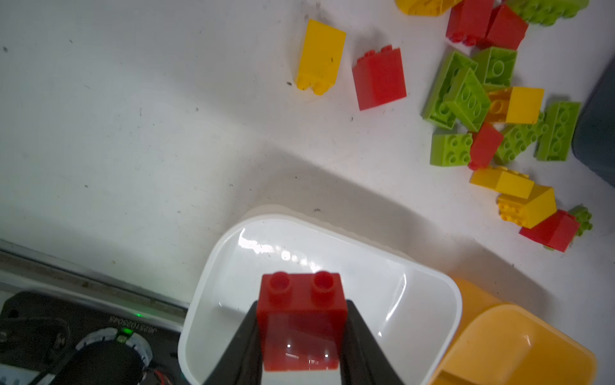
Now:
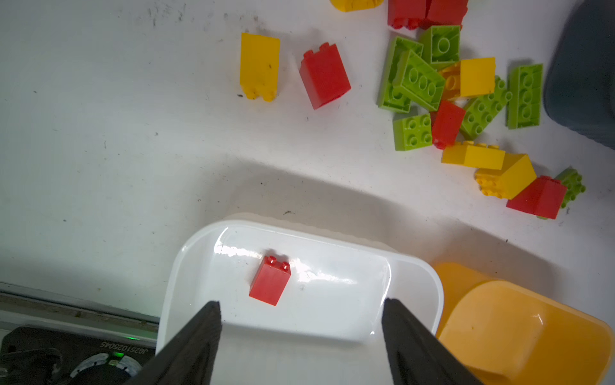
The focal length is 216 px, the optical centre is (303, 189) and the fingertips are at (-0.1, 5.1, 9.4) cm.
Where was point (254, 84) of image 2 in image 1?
[312, 76]
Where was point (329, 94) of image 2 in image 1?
[383, 98]
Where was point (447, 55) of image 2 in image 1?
[499, 79]
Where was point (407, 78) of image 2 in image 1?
[460, 96]
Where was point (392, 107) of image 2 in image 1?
[437, 122]
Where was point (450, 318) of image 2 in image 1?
[463, 331]
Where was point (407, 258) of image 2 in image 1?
[428, 270]
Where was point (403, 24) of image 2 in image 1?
[461, 39]
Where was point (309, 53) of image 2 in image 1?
[371, 53]
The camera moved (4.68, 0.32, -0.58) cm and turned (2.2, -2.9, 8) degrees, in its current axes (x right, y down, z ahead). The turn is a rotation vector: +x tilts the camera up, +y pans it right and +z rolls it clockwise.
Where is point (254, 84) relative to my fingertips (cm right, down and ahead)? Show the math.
In image 1: (312, 76)
Lens distortion: small
Corrected for the turn = (312, 76) rotated by (-2.2, 2.9, -8) degrees = (308, 85)
Disparity in x = 308 - 254 = 54 px
Pixels from centre = 308 - 303 = 5 px
Depth = (focal length * move right - pixels from centre * move ahead) / disparity = (216 * 4.68 - 5 * (-0.58)) / 54 = (1010.88 - (-2.9)) / 54 = 1013.78 / 54 = 18.8 cm
Right of the camera: about -4.2 cm
Down from the camera: about -8.5 cm
Offset = (right, down, depth) - fingertips = (-4.2, -8.5, 18.8) - (-0.1, 5.1, 9.4) = (-4.1, -13.6, 9.4) cm
Between the fingers? no
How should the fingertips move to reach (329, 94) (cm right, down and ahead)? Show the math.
In image 1: (383, 98)
Lens distortion: small
Corrected for the turn = (383, 98) rotated by (-2.2, 2.9, -8) degrees = (381, 95)
Disparity in x = 381 - 329 = 52 px
Pixels from centre = 381 - 303 = 78 px
Depth = (focal length * move right - pixels from centre * move ahead) / disparity = (216 * 4.68 - 78 * (-0.58)) / 52 = (1010.88 - (-45.24)) / 52 = 1056.12 / 52 = 20.3 cm
Right of the camera: about 2.4 cm
Down from the camera: about -8.4 cm
Offset = (right, down, depth) - fingertips = (2.4, -8.4, 20.3) - (-0.1, 5.1, 9.4) = (2.5, -13.5, 10.9) cm
Between the fingers? no
